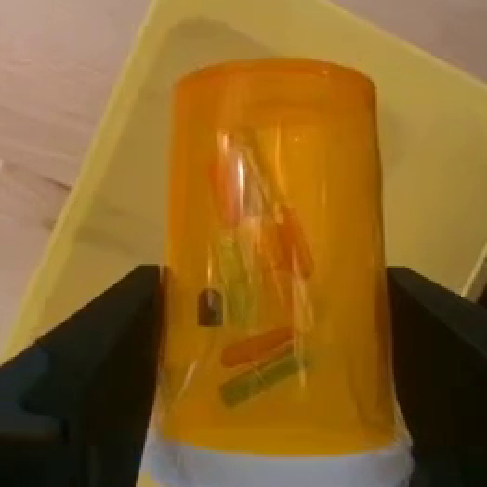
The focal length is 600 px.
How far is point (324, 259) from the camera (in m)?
0.090
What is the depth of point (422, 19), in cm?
23.7
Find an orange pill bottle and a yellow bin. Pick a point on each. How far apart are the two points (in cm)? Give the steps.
Orange pill bottle: at (276, 223), depth ≈ 9.0 cm
Yellow bin: at (474, 147), depth ≈ 24.9 cm
Offset across the image ≈ 10.0 cm
Depth offset = 24.9 − 9.0 = 15.9 cm
Distance = √(offset across the image² + depth offset²) = √(10.0² + 15.9²) = 18.8 cm
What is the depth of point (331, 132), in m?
0.094
